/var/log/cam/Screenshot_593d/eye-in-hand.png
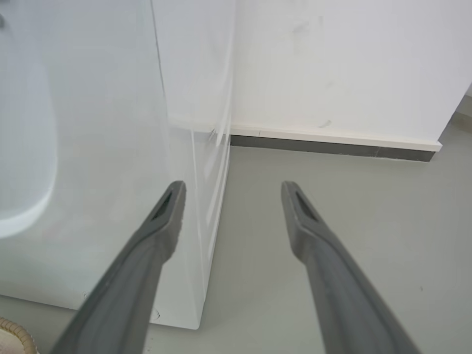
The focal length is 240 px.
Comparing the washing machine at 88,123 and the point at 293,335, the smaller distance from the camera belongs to the washing machine at 88,123.
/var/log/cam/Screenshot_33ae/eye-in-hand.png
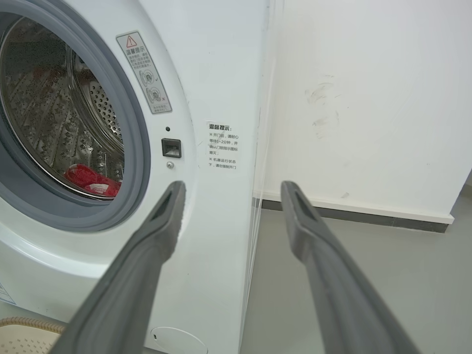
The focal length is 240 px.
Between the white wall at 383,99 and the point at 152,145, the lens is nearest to the point at 152,145.
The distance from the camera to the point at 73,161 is 61.4 cm.
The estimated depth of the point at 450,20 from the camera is 59.9 cm.
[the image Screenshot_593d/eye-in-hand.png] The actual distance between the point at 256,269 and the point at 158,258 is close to 46.6 cm.
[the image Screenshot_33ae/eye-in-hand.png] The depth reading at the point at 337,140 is 80.4 cm.
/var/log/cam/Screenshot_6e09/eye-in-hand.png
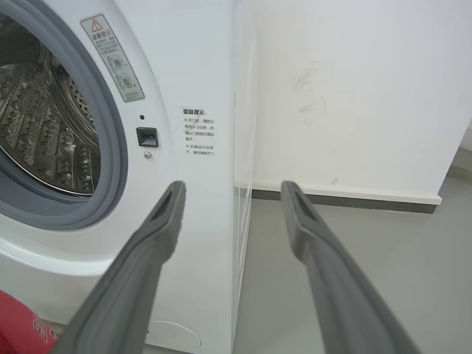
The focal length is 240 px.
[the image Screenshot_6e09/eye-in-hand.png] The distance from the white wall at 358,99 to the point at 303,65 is 20.0 cm.
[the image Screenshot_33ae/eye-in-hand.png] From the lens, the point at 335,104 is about 75.6 cm away.
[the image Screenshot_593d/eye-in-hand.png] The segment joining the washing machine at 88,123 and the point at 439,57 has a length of 81.9 cm.
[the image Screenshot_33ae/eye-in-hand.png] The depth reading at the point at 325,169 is 85.9 cm.
